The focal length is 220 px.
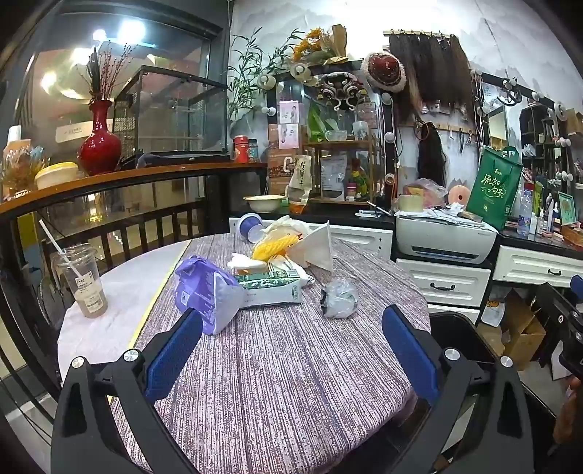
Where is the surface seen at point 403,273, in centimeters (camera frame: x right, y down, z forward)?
(24.7, 6.3, 45.2)

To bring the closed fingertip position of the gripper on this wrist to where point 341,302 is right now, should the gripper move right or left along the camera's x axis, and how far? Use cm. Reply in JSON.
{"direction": "right", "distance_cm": 7.1}

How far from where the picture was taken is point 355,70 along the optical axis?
915 mm

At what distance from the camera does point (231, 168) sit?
114.4 cm

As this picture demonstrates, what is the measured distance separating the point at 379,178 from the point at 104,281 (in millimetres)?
1204

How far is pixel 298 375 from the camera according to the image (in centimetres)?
21.9

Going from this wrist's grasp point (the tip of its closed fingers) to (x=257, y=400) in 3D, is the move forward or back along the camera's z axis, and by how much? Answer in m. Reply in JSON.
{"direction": "forward", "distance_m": 0.054}

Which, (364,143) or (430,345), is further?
(364,143)

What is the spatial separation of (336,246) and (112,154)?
3.470 feet

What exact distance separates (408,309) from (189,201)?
1.66 m

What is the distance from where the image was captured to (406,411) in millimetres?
171

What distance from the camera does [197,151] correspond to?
0.99 m

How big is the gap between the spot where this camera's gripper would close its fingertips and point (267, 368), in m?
0.15

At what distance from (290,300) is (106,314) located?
1.150ft

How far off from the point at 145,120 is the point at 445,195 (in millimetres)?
1461

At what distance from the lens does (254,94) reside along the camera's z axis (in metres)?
1.24

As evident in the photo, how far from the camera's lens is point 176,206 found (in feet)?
4.70

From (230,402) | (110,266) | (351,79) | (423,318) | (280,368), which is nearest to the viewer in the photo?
(230,402)

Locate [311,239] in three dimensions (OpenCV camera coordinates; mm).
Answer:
(35, -11, 413)

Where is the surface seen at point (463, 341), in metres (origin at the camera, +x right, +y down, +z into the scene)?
(0.501, 0.281, 0.466)

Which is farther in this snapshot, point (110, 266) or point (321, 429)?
point (110, 266)

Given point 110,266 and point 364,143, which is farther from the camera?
point 110,266

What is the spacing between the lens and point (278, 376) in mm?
219

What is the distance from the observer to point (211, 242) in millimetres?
714

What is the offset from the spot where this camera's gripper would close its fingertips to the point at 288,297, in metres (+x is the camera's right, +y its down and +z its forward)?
(-0.007, 0.048, 0.220)

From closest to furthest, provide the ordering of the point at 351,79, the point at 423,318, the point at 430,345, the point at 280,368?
the point at 430,345, the point at 280,368, the point at 423,318, the point at 351,79

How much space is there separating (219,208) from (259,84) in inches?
36.46
